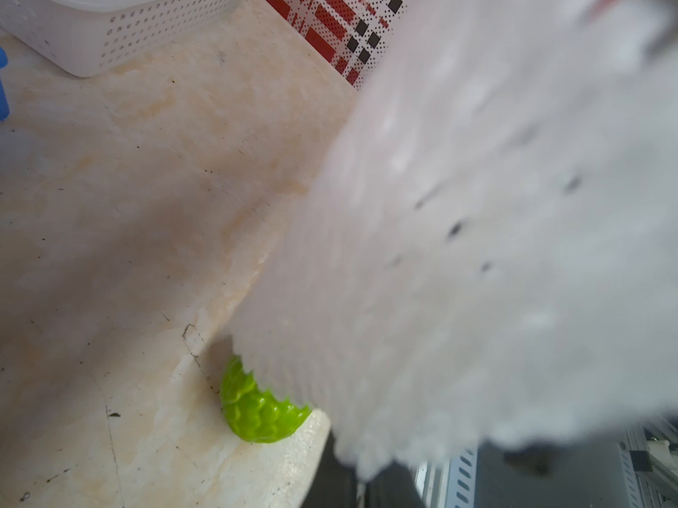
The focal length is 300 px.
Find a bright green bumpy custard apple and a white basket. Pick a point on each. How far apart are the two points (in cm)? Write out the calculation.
Bright green bumpy custard apple: at (264, 420), depth ≈ 20.5 cm
White basket: at (87, 21), depth ≈ 23.2 cm
Offset across the image ≈ 31.1 cm
Depth offset = 23.2 - 20.5 = 2.7 cm
Total distance = sqrt(offset across the image^2 + depth offset^2) = sqrt(31.1^2 + 2.7^2) = 31.2 cm
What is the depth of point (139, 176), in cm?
28.2
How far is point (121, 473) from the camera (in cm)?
19.3
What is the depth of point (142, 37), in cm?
30.5
